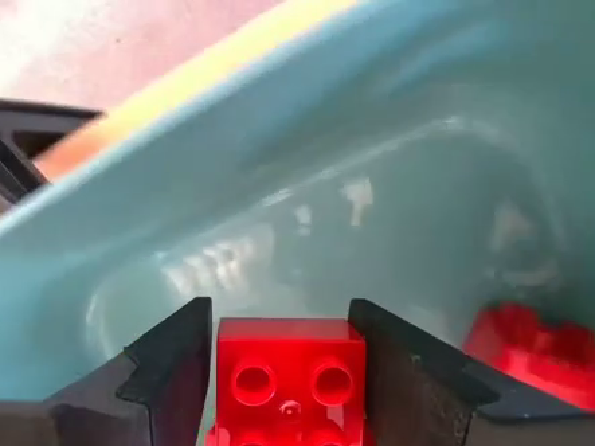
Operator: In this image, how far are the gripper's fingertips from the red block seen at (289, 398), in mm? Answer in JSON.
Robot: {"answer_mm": 24}
